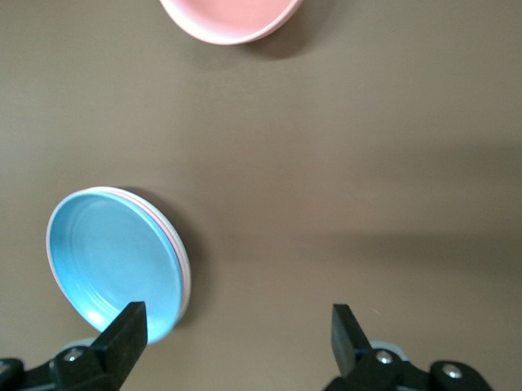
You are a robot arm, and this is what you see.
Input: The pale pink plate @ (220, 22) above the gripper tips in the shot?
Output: Yes.
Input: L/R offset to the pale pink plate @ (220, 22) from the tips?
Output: It comes to 1.0 inches to the left.
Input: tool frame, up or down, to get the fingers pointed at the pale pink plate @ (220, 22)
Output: To aim directly at the pale pink plate @ (220, 22), the end effector must shift, in its own frame, up.
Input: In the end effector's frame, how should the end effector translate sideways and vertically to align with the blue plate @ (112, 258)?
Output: The sideways and vertical offset from the gripper's axis to the blue plate @ (112, 258) is 6.7 inches to the left and 1.6 inches down.
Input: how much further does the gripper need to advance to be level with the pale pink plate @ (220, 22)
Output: The pale pink plate @ (220, 22) is 5.6 inches ahead.
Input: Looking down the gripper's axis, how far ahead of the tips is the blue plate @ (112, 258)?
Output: About 8.5 inches, forward only.
